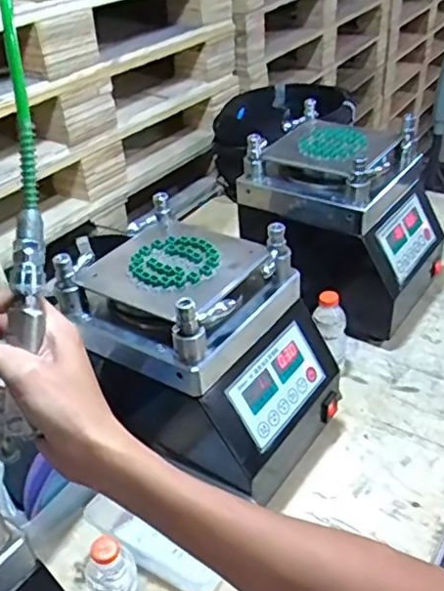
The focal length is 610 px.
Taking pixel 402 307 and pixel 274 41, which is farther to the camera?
pixel 274 41

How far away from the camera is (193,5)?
1.40 metres

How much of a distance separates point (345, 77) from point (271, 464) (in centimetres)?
188.4

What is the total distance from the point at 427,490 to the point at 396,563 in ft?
1.37

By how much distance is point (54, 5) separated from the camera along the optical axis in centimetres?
109.9

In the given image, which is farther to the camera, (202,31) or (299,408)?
(202,31)

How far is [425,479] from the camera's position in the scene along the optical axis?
770 millimetres

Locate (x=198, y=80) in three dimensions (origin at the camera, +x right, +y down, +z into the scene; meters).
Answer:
(-0.056, -0.510, 1.499)

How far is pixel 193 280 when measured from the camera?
68.2cm

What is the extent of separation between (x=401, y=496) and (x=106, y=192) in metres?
0.86

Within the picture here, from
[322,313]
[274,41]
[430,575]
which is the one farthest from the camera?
[274,41]

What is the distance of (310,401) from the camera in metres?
0.79

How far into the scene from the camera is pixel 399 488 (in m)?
0.76

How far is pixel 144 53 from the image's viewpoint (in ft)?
4.23

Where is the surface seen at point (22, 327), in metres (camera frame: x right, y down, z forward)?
(-0.137, 0.023, 0.420)

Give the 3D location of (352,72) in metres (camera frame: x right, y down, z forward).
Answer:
(0.480, -0.814, 2.299)

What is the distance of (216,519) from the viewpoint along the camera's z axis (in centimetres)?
37.3

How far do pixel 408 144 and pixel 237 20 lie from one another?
0.75 metres

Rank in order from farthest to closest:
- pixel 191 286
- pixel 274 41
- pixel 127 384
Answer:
1. pixel 274 41
2. pixel 127 384
3. pixel 191 286

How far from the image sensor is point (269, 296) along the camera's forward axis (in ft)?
2.41

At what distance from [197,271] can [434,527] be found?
16.51 inches

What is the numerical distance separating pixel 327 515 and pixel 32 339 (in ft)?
1.55

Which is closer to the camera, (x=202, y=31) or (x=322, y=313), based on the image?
(x=322, y=313)
